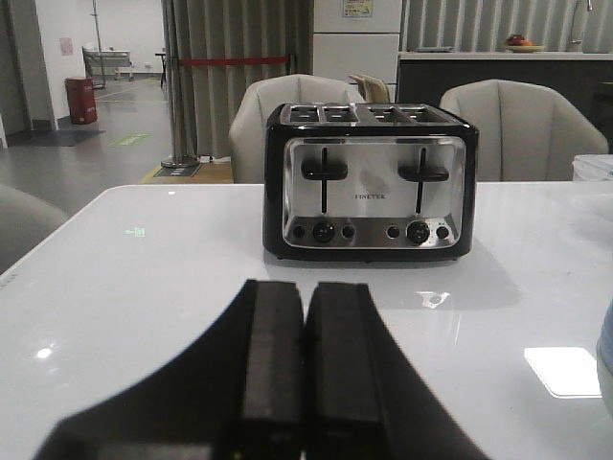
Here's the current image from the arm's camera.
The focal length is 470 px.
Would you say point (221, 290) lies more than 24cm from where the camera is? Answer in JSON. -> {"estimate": true}
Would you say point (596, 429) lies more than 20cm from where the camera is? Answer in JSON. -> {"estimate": true}
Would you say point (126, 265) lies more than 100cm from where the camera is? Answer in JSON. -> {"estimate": false}
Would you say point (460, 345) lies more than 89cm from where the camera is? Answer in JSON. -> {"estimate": false}
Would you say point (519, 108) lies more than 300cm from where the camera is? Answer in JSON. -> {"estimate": false}
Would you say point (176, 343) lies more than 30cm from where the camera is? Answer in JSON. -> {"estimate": true}
